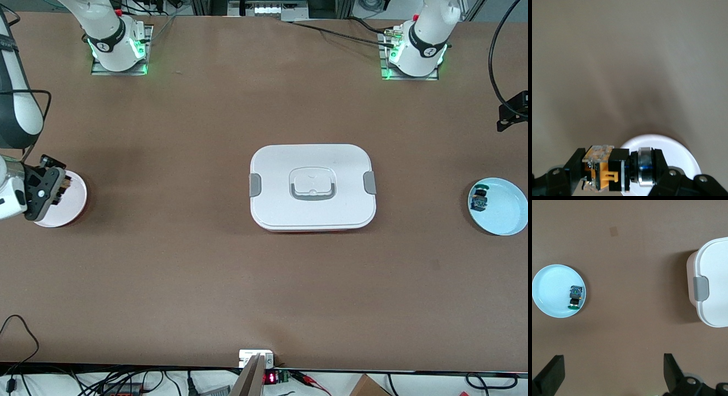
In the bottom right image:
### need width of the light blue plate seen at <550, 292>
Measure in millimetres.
about 184 millimetres

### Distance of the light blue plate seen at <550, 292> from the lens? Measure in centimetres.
about 58.9 centimetres

